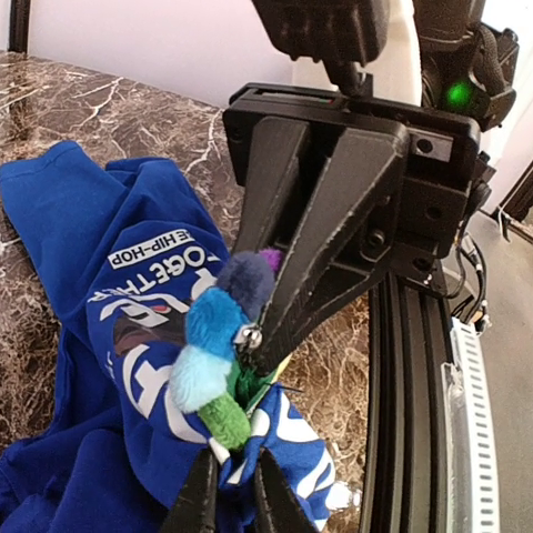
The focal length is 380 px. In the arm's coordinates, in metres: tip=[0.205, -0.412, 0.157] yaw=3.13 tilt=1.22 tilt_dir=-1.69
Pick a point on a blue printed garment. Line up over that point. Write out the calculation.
Blue printed garment: pixel (114, 483)
Going straight down, the gripper lands at: (227, 466)
Gap right in the picture ~ -0.029 m
Gap up in the picture ~ 0.005 m (measured in the arm's xy plane; from this camera angle, the point appears below the landing spot)
Picture right, in the arm's axes = (cos(yaw), sin(yaw)) = (cos(3.13), sin(3.13)) = (-1.000, 0.012)
Picture up, in the arm's axes = (-sin(yaw), cos(yaw)) = (-0.012, -1.000)
Move = gap right * picture right + gap up * picture up = -0.029 * (-1.000, 0.012) + 0.005 * (-0.012, -1.000) = (0.029, -0.005) m
Goal = tip + move = (0.205, -0.412) + (0.029, -0.005) = (0.234, -0.417) m
Distance to move = sqrt(0.029**2 + (-0.005)**2) = 0.029 m
Lined up to begin with (within 0.02 m)? 0.029 >= 0.02, so no
